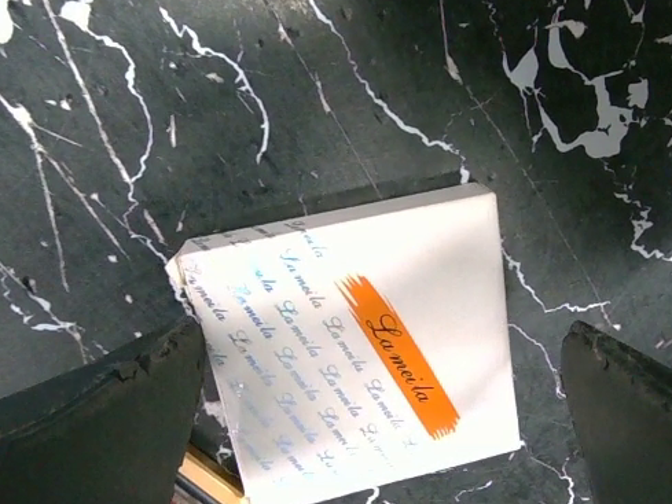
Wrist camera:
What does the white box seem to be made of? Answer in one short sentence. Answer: It seems to be made of thin cardboard.
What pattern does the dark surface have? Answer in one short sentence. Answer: It has pale, irregular veins and streaks, like marble.
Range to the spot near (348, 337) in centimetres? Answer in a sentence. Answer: I'd say 15.0cm.
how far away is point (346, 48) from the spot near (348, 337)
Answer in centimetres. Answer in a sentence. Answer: I get 7.1cm.
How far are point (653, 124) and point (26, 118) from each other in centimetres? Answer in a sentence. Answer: They're about 16.0cm apart.
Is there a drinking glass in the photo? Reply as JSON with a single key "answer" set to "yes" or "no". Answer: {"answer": "no"}
